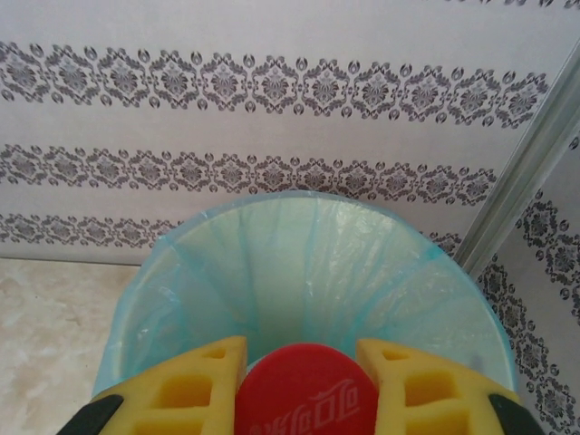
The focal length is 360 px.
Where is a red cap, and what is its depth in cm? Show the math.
Location: (329, 387)
Edge pixels: (239, 389), (375, 389)
Span in the image = 375 - 239 = 136 px
Physical span ≈ 2.7 cm
Depth = focal length · physical span / span in the image = 360 · 2.7 / 136 = 7.1 cm
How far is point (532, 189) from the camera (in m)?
0.478
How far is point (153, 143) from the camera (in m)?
0.479
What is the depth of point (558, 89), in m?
0.409
